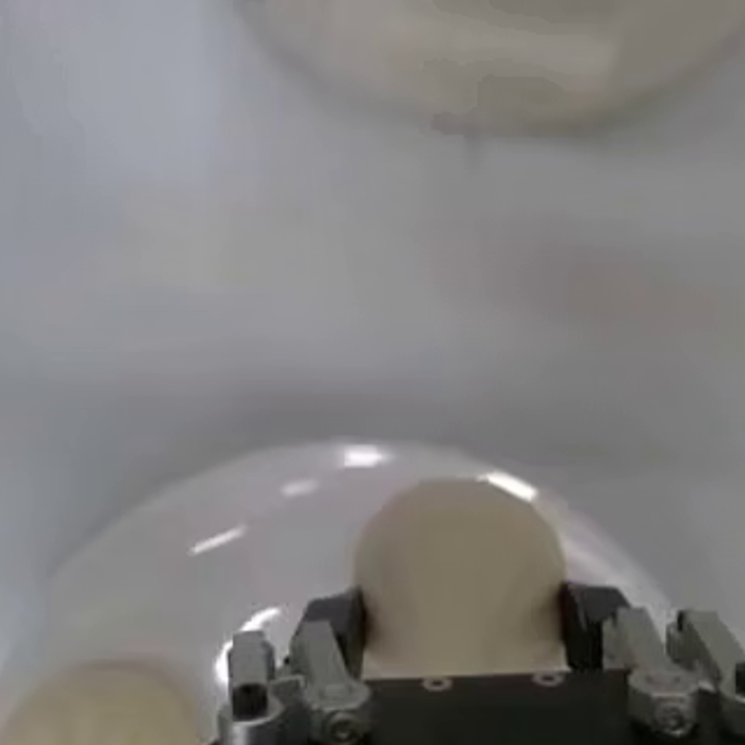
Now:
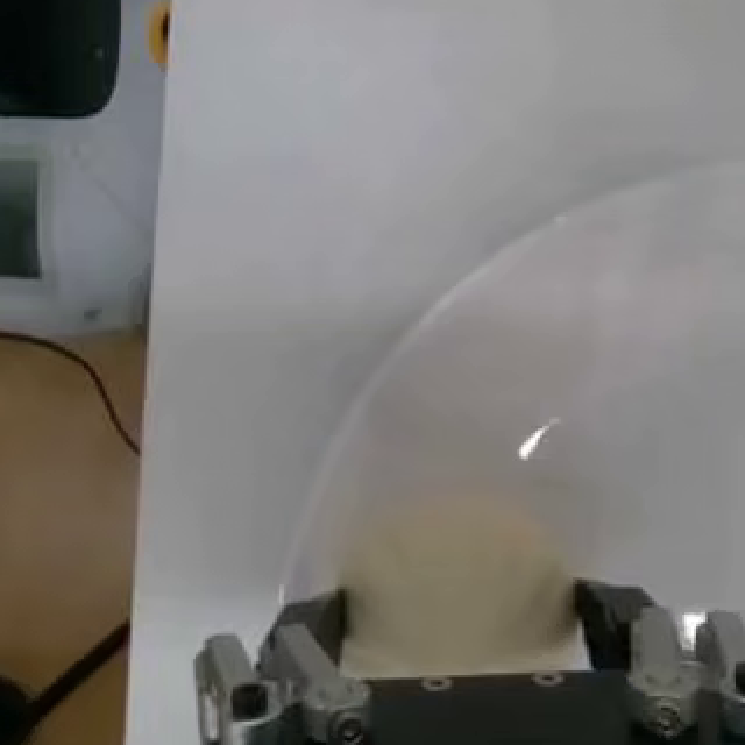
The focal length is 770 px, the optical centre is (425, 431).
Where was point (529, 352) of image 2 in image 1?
[181, 557]
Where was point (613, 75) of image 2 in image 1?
[277, 337]
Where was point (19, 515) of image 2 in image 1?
out of view
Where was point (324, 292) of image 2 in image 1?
[32, 491]
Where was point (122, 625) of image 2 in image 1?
out of view
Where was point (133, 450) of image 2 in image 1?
out of view
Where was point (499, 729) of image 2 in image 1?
on the gripper
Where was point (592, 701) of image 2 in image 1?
on the gripper
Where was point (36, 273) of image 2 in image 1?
out of view
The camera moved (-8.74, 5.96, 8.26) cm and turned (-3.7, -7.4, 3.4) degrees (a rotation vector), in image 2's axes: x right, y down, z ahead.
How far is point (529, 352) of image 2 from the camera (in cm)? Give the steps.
Match in image 1: (181, 557)
Lens distortion: small
Corrected for the turn = (181, 557) rotated by (3.7, 7.4, -3.4) degrees = (294, 514)
Disparity in x = 294 - 529 = -235 px
Pixels from centre = 294 - 425 = -131 px
Depth = (focal length · move right - pixels from centre · move ahead) / disparity = (770 · (-8.74) - (-131) · 8.26) / (-235) = (-6729.8 - (-1082.06)) / (-235) = -5647.74 / (-235) = 24.0 cm
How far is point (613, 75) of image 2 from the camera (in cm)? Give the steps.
Match in image 1: (277, 337)
Lens distortion: small
Corrected for the turn = (277, 337) rotated by (3.7, 7.4, -3.4) degrees = (371, 294)
Disparity in x = 371 - 613 = -242 px
Pixels from centre = 371 - 425 = -54 px
Depth = (focal length · move right - pixels from centre · move ahead) / disparity = (770 · (-8.74) - (-54) · 8.26) / (-242) = (-6729.8 - (-446.04)) / (-242) = -6283.76 / (-242) = 26.0 cm
